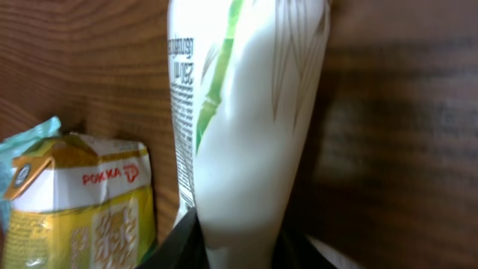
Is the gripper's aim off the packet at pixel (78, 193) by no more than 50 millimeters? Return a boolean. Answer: False
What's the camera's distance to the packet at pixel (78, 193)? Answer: Approx. 102 millimeters
